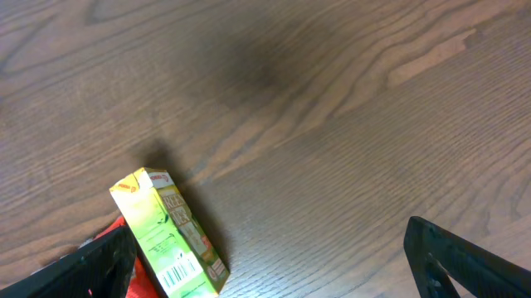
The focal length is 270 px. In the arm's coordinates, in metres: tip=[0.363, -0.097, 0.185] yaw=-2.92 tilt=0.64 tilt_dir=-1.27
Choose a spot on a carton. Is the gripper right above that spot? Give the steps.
Carton: pixel (191, 271)
Spot straight below the gripper: (274, 218)
Gap right in the image ~ -0.070 m
Gap up in the image ~ -0.042 m
Image right, in the arm's axes = (cos(yaw), sin(yaw)) = (cos(-2.92), sin(-2.92)) = (-0.976, -0.220)
Image up, in the arm's axes = (-sin(yaw), cos(yaw)) = (0.220, -0.976)
Move = gap right * image right + gap up * image up = -0.070 * (-0.976, -0.220) + (-0.042) * (0.220, -0.976) = (0.059, 0.056) m
New position = tip + move = (0.363, -0.097) + (0.059, 0.056) = (0.422, -0.041) m
Length of the move = sqrt(0.059**2 + 0.056**2) = 0.081 m
Lined up (within 0.02 m)? 0.081 >= 0.02, so no
